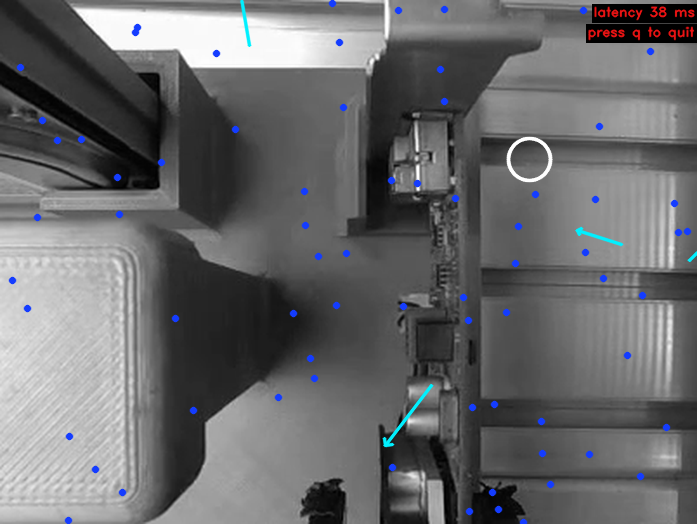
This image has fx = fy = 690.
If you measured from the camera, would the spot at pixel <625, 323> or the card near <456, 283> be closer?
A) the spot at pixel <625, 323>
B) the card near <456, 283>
B
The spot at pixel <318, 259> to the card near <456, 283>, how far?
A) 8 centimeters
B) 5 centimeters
A
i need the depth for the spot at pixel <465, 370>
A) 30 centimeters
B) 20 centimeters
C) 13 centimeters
C
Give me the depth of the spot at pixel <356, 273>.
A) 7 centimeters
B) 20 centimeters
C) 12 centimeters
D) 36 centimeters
B
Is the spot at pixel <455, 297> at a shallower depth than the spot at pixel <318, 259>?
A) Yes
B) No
A
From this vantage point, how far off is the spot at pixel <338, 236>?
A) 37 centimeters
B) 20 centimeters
B
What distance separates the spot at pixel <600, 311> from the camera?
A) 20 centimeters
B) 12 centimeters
A
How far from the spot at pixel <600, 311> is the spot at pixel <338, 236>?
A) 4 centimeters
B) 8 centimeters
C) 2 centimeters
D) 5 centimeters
B
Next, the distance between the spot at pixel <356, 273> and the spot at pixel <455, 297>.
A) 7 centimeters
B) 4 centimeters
A
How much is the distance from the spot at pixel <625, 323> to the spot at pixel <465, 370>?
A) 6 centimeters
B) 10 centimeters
B
